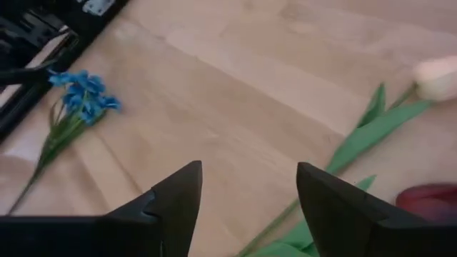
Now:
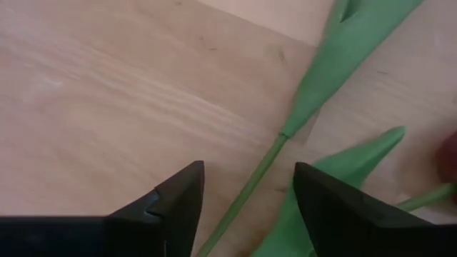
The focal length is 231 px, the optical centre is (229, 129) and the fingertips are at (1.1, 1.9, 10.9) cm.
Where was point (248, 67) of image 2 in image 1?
[310, 141]
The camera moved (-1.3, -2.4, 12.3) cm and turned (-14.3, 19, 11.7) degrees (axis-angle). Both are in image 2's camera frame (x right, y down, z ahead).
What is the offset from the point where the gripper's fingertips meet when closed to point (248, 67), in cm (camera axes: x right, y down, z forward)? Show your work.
Same point in image 1: (310, 141)
Lens distortion: small
Without the rotation = (310, 141) rotated by (14.3, -19, -11.7) degrees = (226, 75)
Disparity in x = 226 - 248 = -22 px
Pixels from centre = 226 - 229 = -3 px
Depth = (focal length * move right - pixels from centre * move ahead) / disparity = (231 * (-1.3) - (-3) * 12.3) / (-22) = (-300.3 - (-36.9)) / (-22) = -263.4 / (-22) = 12.0 cm
Right of the camera = (x - centre x) * depth / focal length = (248 - 229) * 12.0 / 231 = 1.0 cm
Down from the camera = (y - centre y) * depth / focal length = (67 - 129) * 12.0 / 231 = -3.2 cm
Offset = (right, down, depth) - fingertips = (1.0, -3.2, 12.0) - (1.1, 1.9, 10.9) = (-0.1, -5.1, 1.1) cm
Between the fingers? no
